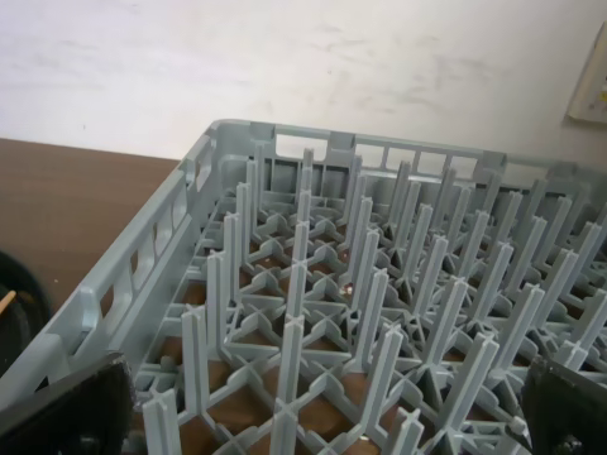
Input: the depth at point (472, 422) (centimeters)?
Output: Point (472, 422) sits about 25.7 centimeters away.
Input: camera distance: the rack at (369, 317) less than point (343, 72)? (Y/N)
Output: Y.
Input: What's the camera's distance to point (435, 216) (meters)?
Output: Maybe 0.490 meters.
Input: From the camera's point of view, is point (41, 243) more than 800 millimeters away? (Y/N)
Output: N.
